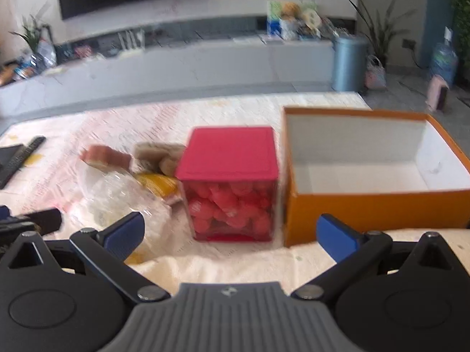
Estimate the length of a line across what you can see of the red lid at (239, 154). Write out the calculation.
Actual size ≈ 11.1 cm
Opposite edges: (183, 154), (275, 154)
Size in pixels = 275 - 183 = 92 px
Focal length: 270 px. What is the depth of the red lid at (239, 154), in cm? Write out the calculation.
Depth = focal length * actual size / size in pixels = 270 * 11.1 / 92 = 32.6 cm
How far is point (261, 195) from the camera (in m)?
0.310
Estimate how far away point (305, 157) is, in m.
0.478
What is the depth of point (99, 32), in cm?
179.0
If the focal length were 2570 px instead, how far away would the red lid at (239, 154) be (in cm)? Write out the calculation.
Depth = focal length * actual size / size in pixels = 2570 * 11.1 / 92 = 310.1 cm
